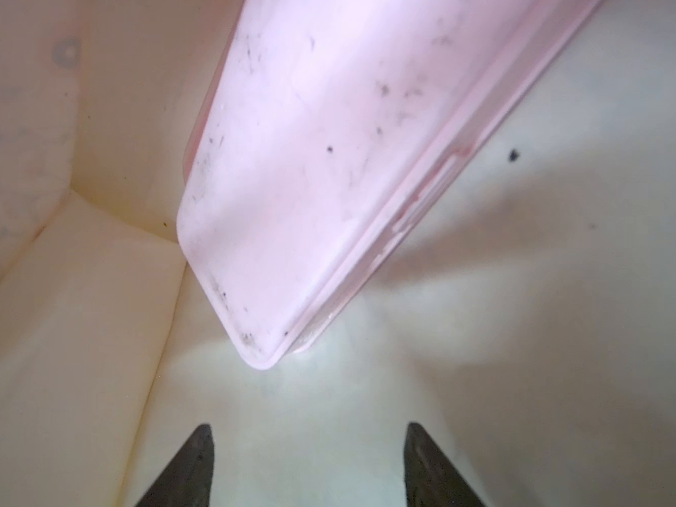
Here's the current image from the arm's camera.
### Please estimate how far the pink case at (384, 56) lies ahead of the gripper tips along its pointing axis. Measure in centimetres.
3.7 centimetres.

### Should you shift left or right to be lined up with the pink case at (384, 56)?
Right.

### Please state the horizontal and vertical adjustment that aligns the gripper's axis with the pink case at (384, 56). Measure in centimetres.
2.0 centimetres to the right and 9.1 centimetres up.

